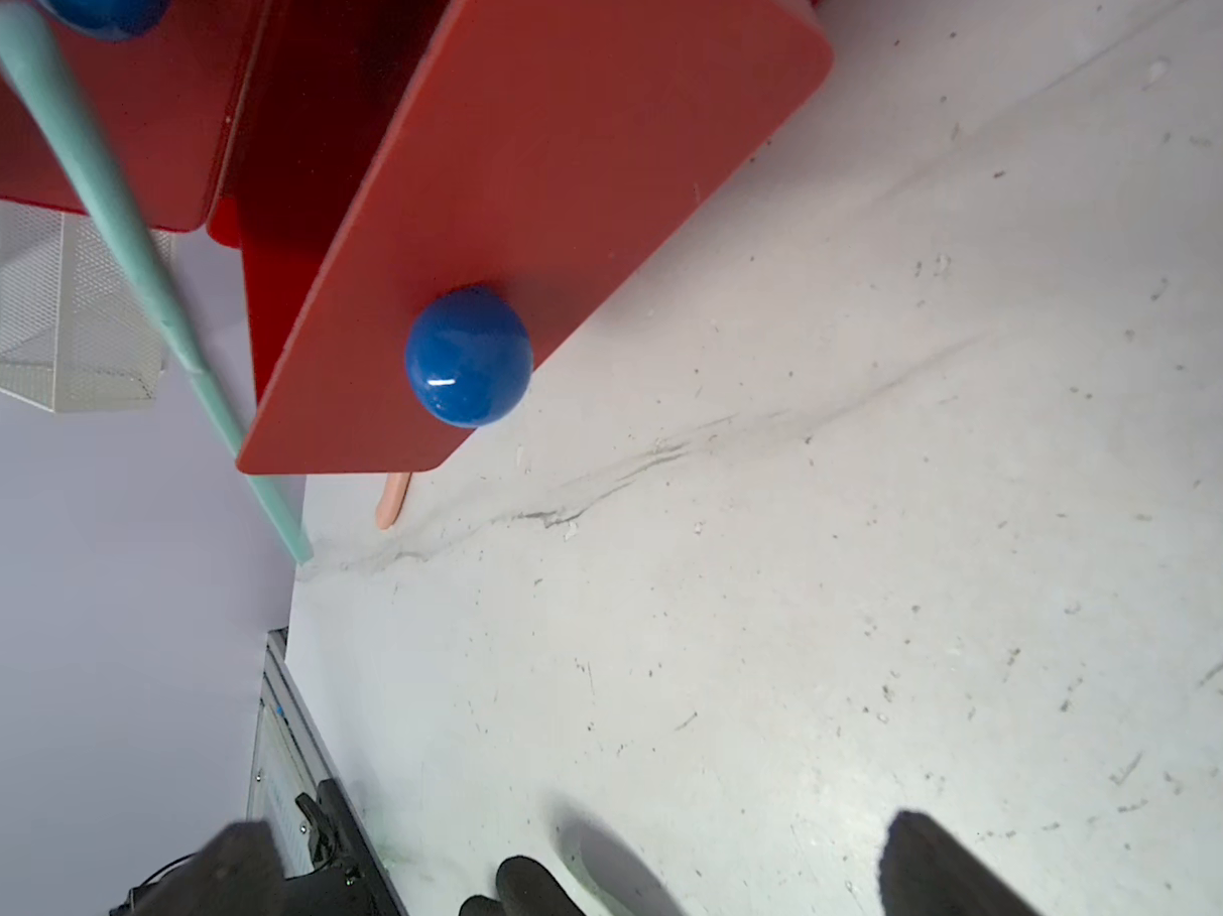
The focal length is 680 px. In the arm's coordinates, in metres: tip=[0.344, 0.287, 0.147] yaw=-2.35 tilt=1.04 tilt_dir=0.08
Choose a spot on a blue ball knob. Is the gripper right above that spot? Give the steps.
Blue ball knob: pixel (469, 349)
Spot straight below the gripper: (977, 727)
Offset right in the picture ≈ -0.050 m
Offset up in the picture ≈ 0.082 m
Picture right, in the arm's axes = (cos(yaw), sin(yaw)) = (cos(-2.35), sin(-2.35)) = (-0.703, -0.711)
Picture up, in the arm's axes = (-sin(yaw), cos(yaw)) = (0.711, -0.703)
Move = offset right · picture right + offset up · picture up = -0.050 · (-0.703, -0.711) + 0.082 · (0.711, -0.703) = (0.093, -0.022) m
Target = tip + move = (0.344, 0.287) + (0.093, -0.022) = (0.437, 0.265) m
Distance to move = √(0.093² + (-0.022)²) = 0.096 m
Lined up (within 0.02 m)? 0.096 ≥ 0.02, so no
